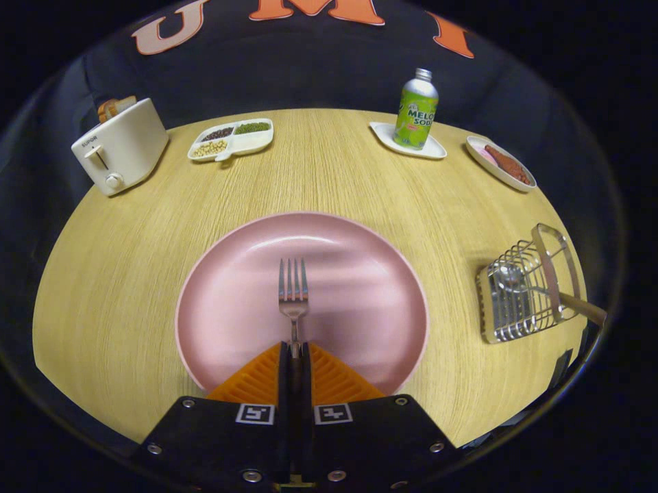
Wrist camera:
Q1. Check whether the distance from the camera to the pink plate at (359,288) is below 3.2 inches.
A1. Nope

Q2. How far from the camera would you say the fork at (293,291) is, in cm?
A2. Roughly 17.2 centimeters

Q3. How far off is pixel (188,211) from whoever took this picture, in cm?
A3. Roughly 24.8 centimeters

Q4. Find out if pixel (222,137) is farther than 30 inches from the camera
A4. Nope

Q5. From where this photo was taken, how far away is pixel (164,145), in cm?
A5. Roughly 34.4 centimeters

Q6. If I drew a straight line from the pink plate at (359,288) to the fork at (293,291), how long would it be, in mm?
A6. Roughly 60 millimeters

